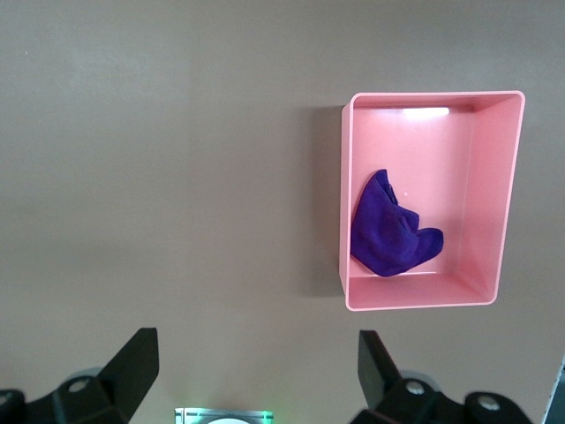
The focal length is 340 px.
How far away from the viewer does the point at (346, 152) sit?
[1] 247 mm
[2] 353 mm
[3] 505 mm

3

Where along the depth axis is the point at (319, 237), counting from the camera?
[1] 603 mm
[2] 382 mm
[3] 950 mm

1

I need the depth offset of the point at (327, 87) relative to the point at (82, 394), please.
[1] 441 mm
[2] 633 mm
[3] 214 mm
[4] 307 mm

1

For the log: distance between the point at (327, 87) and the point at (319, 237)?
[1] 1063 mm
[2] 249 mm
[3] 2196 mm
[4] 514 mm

2

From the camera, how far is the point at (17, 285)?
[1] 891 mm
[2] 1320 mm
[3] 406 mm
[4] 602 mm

4

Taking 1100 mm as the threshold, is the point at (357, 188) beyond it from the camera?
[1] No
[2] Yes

1

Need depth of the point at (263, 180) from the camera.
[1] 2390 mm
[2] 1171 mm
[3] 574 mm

3

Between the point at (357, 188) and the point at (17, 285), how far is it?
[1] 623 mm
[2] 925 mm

1

